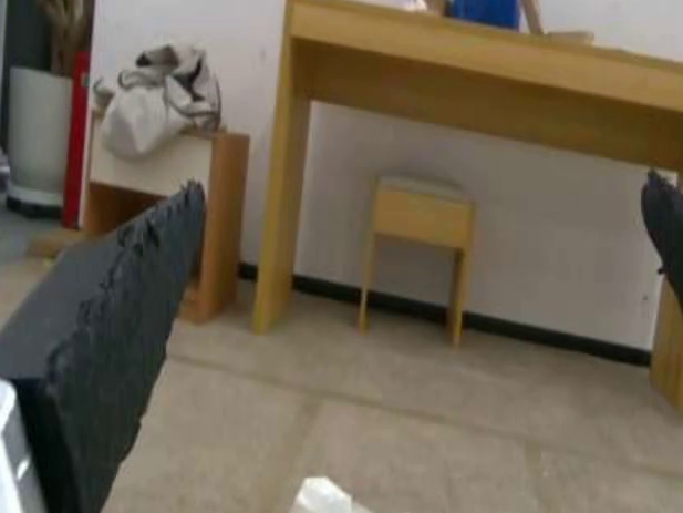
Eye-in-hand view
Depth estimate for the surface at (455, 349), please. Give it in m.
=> 1.82
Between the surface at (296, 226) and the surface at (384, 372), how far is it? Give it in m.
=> 0.63
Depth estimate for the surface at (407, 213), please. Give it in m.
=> 1.79
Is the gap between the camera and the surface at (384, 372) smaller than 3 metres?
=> yes
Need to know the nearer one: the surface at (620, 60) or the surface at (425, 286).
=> surface at (620, 60)
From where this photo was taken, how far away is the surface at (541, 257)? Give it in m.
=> 1.99
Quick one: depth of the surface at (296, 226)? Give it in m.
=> 2.00
